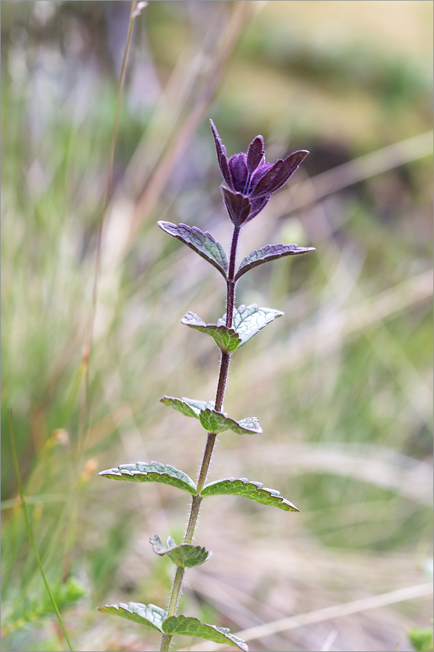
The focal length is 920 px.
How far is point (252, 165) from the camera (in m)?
0.208
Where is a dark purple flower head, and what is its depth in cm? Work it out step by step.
Location: (251, 177)
Endpoints: (227, 208), (300, 150)
Span in pixels = sqrt((300 - 227)^2 + (208 - 150)^2) = 93 px
True span ≈ 2.1 cm
Depth = focal length * true span / span in pixels = 920 * 2.1 / 93 = 20.8 cm
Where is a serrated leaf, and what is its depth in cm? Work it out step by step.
Location: (249, 492)
Endpoints: (207, 484), (298, 509)
Span in pixels = sqrt((298 - 207)^2 + (509 - 484)^2) = 94 px
True span ≈ 2.1 cm
Depth = focal length * true span / span in pixels = 920 * 2.1 / 94 = 20.6 cm
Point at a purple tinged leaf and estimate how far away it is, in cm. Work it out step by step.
Location: (151, 474)
Endpoints: (101, 471), (194, 482)
Span in pixels = sqrt((194 - 101)^2 + (482 - 471)^2) = 94 px
True span ≈ 2.1 cm
Depth = focal length * true span / span in pixels = 920 * 2.1 / 94 = 20.6 cm
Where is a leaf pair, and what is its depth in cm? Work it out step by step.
Location: (190, 485)
Endpoints: (100, 471), (294, 504)
Span in pixels = sqrt((294 - 100)^2 + (504 - 471)^2) = 197 px
True span ≈ 4.4 cm
Depth = focal length * true span / span in pixels = 920 * 4.4 / 197 = 20.5 cm
